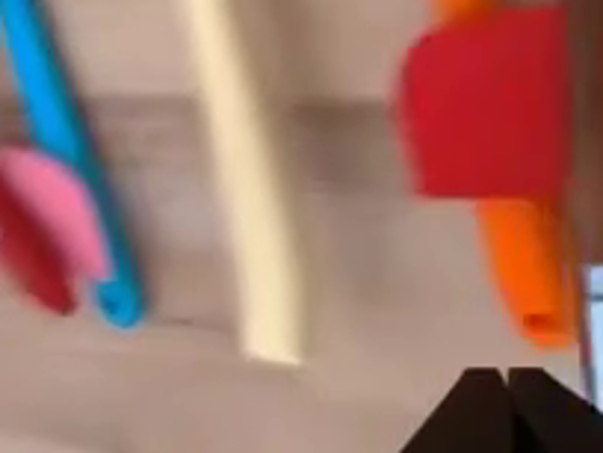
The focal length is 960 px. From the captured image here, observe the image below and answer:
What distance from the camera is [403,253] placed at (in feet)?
0.78

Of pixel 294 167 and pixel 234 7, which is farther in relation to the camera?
pixel 294 167

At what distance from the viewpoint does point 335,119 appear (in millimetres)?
228

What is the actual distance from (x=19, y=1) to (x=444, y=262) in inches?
4.93

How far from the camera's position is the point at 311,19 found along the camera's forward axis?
218 millimetres

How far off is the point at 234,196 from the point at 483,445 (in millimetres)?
147

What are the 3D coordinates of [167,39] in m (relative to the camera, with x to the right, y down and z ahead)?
(-0.032, -0.045, 0.241)

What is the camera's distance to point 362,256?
0.803 feet

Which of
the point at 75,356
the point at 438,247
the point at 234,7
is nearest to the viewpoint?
the point at 234,7

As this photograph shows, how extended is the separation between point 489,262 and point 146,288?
0.373 feet

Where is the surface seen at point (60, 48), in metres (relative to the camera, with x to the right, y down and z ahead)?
(-0.062, -0.046, 0.260)

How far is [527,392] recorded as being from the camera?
9.6 centimetres

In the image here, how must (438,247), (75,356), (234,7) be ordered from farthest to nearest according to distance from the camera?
(75,356)
(438,247)
(234,7)

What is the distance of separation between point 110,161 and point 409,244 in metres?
0.09

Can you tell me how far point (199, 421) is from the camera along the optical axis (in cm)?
31.2

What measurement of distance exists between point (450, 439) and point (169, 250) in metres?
0.20

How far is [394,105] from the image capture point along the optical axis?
21.8cm

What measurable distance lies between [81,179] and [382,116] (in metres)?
0.09

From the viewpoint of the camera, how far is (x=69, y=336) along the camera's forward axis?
323 millimetres

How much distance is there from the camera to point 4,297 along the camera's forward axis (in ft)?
1.08

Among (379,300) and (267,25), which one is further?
(379,300)

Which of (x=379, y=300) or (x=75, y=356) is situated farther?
(x=75, y=356)

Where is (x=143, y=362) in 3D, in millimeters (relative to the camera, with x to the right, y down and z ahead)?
(-49, 43, 311)
